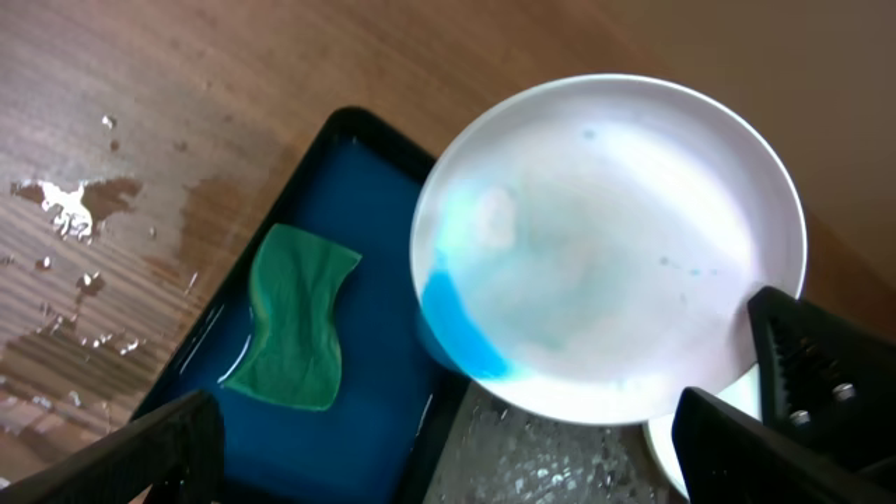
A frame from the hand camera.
Operator: Please say if the green sponge seen at (293, 321) is on the left or right of the tool.
Robot: left
Operator: For this image, determine the depth of the blue tray seen at (373, 182). (Unit: centimeters) Digits only.
Robot: 37.2
Operator: Camera distance of the green sponge seen at (293, 321)? (Unit: centimeters) Digits only.
Robot: 30.4
Operator: Which way is the blue tray seen at (373, 182) from the fingertips, left or right, and how far? (Unit: centimeters)
Robot: left by 6.2
